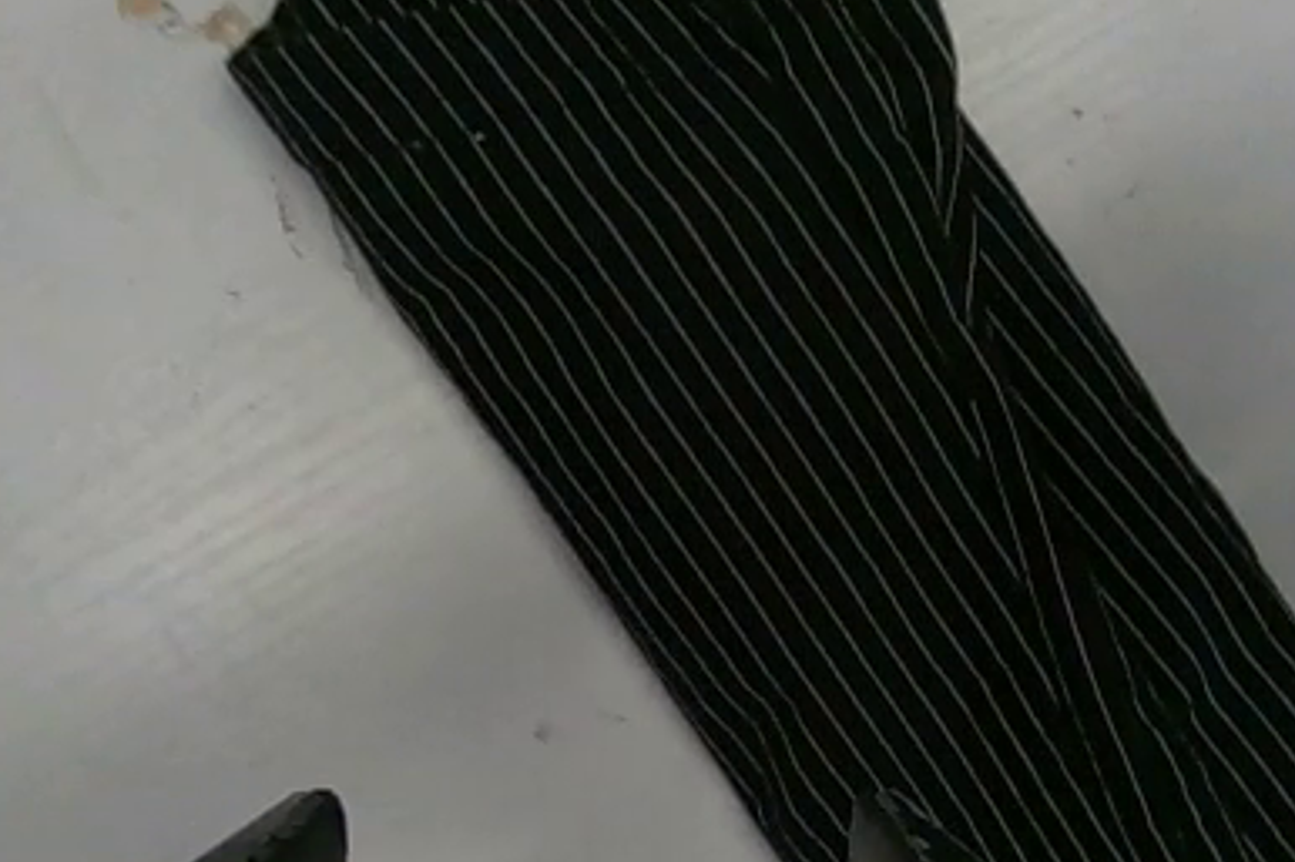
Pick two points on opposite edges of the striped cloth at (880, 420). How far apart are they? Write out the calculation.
True span ~ 10.2 cm
Endpoints: (613, 607), (1078, 282)
Span in pixels = sqrt((1078 - 613)**2 + (607 - 282)**2) = 567 px
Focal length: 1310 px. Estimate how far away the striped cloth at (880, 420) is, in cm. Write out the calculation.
Depth = focal length * true span / span in pixels = 1310 * 10.2 / 567 = 23.6 cm
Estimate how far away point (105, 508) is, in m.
0.22
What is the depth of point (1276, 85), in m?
0.24
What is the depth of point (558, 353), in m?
0.23
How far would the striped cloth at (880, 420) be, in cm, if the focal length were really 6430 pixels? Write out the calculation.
Depth = focal length * true span / span in pixels = 6430 * 10.2 / 567 = 115.7 cm
